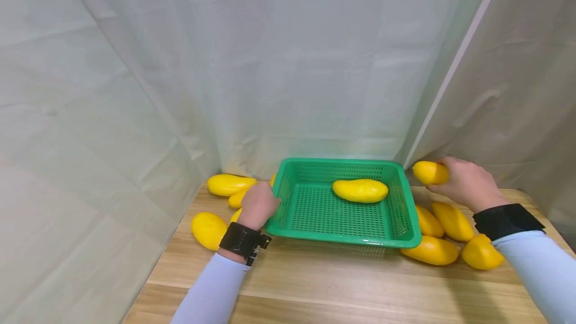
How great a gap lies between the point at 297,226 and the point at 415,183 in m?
0.396

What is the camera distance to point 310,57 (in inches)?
16.03

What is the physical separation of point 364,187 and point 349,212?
9.1cm

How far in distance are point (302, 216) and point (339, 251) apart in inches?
5.50

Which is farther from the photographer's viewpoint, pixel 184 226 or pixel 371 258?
pixel 184 226

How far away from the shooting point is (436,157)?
0.542 m

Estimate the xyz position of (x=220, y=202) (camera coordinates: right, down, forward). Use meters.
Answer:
(-0.250, 0.145, 0.695)

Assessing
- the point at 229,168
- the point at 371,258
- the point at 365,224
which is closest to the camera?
the point at 371,258

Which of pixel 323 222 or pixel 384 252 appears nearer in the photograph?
pixel 384 252

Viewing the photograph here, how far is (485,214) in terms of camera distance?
1.187 ft

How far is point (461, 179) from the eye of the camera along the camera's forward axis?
42.7 centimetres

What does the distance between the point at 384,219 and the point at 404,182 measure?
0.129 metres

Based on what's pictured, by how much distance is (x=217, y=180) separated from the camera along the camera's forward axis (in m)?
0.681

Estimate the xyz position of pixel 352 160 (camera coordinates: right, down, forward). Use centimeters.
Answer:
(16.3, -0.4, 62.2)

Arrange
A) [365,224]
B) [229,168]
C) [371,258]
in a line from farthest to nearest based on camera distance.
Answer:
[229,168], [365,224], [371,258]

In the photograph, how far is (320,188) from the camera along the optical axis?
2.217ft

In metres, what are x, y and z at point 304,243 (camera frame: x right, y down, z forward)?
(0.019, 0.238, 0.561)

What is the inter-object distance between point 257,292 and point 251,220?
22.2cm

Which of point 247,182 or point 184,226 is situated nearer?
point 184,226

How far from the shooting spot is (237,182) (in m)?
0.706

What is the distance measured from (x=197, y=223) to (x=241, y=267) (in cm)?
23.9

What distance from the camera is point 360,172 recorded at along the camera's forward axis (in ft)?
2.064

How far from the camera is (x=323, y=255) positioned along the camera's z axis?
535 millimetres
